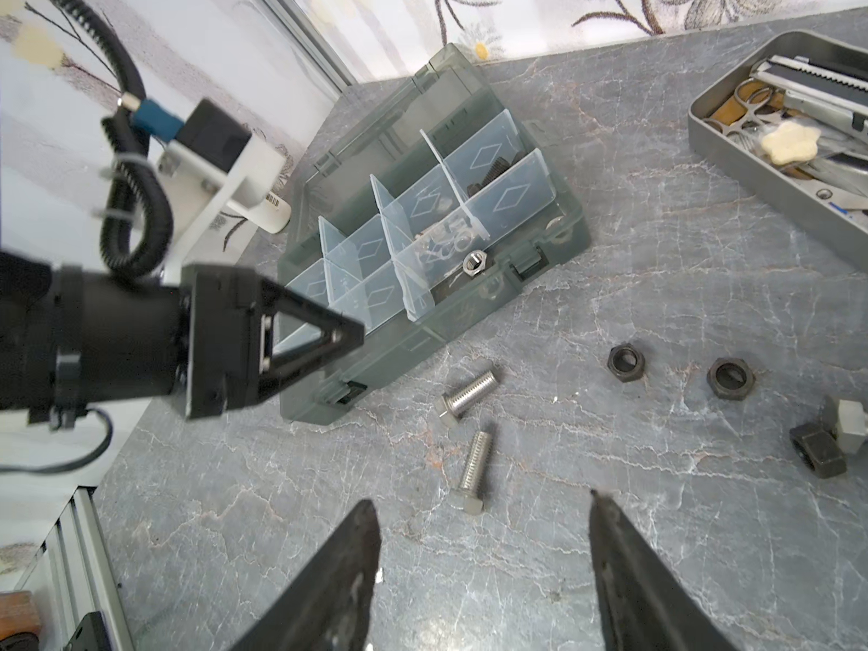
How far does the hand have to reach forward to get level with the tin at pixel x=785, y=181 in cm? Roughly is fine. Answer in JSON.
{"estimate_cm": 17}
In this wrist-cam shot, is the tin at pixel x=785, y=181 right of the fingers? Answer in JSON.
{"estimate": true}
